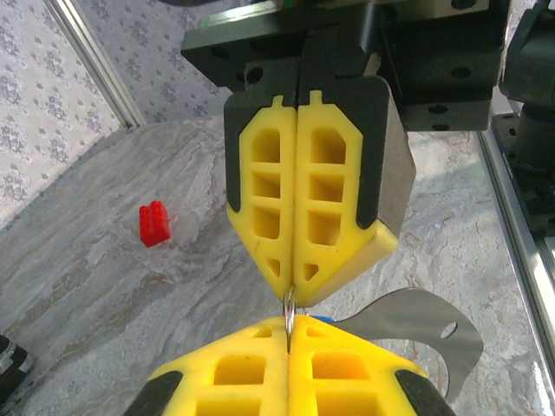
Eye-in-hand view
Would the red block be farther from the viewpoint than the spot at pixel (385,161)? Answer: Yes.
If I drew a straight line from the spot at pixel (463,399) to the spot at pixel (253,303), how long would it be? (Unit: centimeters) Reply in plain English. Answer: roughly 18.1 cm
